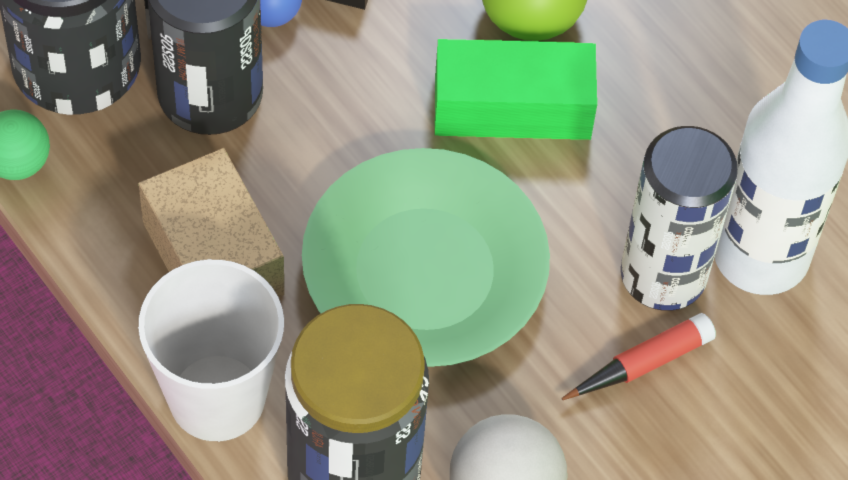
From the lens, the block at (x=515, y=89) is about 1.58 m away.
The range from the camera to the ball at (x=21, y=144) is 1.55 m.
Measured in 3D, the distance from the ball at (x=21, y=144) to the spot at pixel (x=424, y=319) is 0.26 m.
